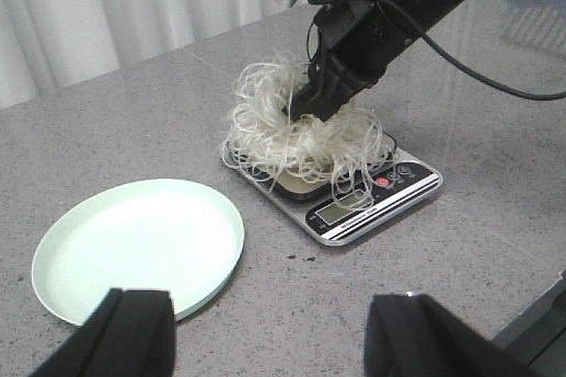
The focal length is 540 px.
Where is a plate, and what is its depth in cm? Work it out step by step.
Location: (136, 249)
Edge pixels: (34, 255), (243, 246)
Apparent size = √((243 - 34)² + (255 - 246)²) = 209 px
Physical size ≈ 18.3 cm
Distance from the camera = focal length × physical size / apparent size = 540 × 18.3 / 209 = 47.3 cm
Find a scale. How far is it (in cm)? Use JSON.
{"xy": [371, 198], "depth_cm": 49.3}
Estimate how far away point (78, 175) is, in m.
0.596
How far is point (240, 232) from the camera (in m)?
0.469
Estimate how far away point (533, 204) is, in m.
0.504
